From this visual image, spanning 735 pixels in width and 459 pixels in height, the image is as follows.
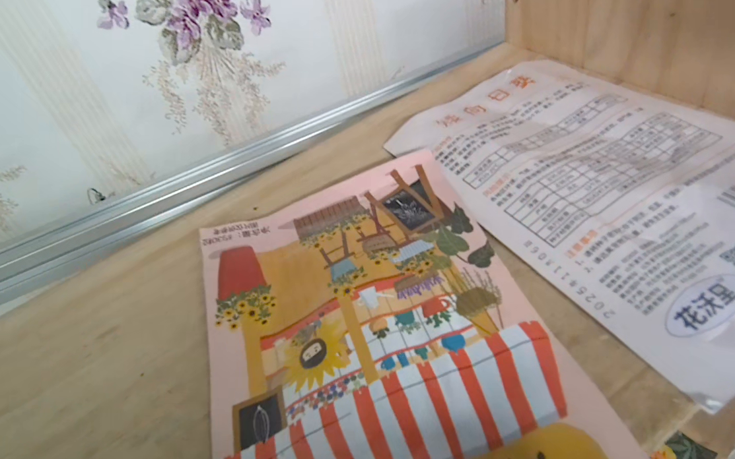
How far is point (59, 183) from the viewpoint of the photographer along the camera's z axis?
1.089ft

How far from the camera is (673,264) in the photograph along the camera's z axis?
144mm

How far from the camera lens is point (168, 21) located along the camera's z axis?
1.017ft

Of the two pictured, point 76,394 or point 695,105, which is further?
point 695,105

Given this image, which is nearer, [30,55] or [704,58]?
[704,58]

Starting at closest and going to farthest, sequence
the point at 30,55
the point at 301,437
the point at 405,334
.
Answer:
the point at 301,437, the point at 405,334, the point at 30,55

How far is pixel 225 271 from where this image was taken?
19.3 centimetres

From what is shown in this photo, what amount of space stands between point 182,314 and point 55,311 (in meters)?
0.069

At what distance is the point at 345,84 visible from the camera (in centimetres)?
39.6

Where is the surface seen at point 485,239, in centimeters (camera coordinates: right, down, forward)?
(4.6, 0.4, 17.2)

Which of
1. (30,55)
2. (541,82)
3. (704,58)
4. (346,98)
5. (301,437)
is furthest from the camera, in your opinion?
(346,98)

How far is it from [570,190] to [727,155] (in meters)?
0.061

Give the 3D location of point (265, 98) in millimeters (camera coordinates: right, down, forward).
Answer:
(-81, -97, 361)

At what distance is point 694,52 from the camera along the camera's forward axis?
0.195 metres

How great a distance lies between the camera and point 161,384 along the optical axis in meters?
0.161

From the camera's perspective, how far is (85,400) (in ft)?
0.536

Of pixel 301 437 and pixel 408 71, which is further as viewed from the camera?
pixel 408 71

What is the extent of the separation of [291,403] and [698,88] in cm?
21.2

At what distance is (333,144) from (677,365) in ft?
0.589

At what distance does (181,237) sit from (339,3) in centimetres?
23.6

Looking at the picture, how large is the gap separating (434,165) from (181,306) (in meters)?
0.128

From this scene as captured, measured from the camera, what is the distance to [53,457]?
150mm

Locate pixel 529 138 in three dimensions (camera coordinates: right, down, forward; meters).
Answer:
(0.075, -0.039, 0.208)
